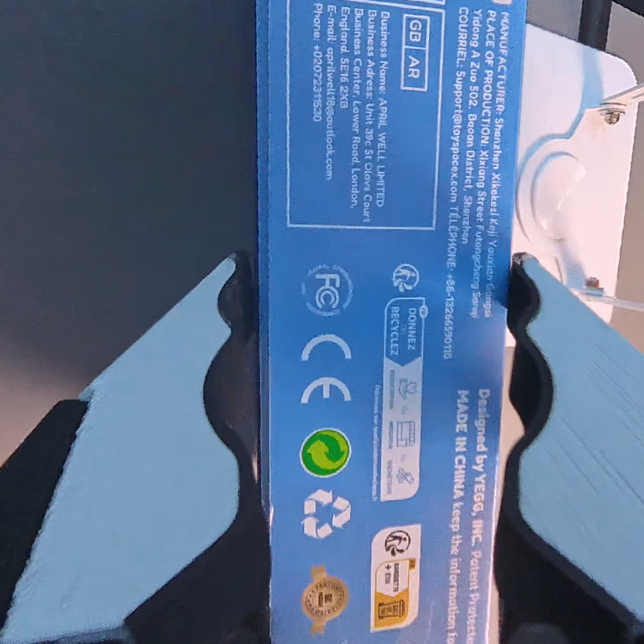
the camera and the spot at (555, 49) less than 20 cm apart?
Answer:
no
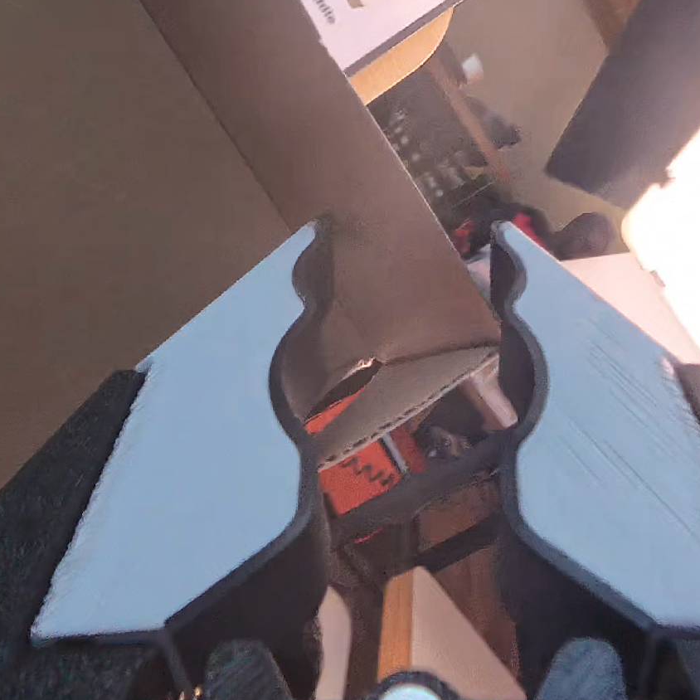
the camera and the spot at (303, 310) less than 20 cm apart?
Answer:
yes
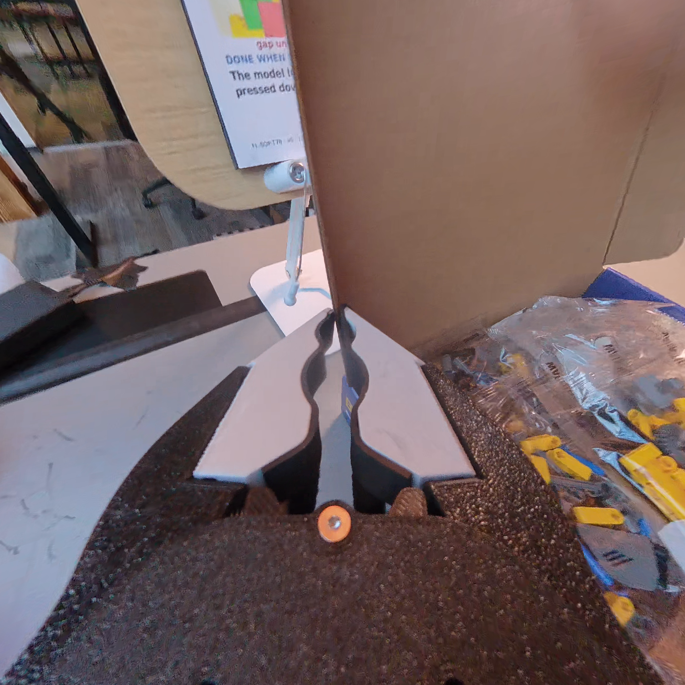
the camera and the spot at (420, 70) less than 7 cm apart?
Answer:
no
